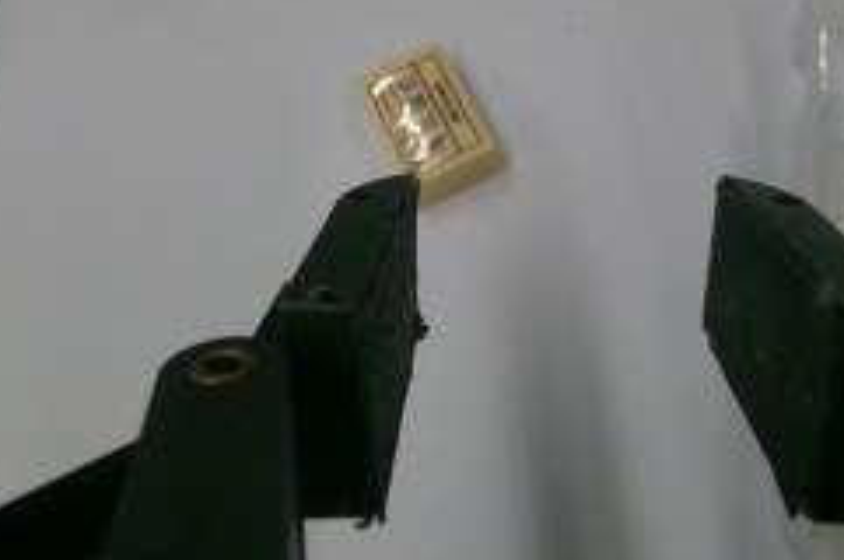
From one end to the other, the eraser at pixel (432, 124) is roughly 3.4 centimetres.
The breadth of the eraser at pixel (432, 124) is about 2.2 centimetres.
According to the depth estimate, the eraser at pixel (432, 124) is 17.3 centimetres from the camera.
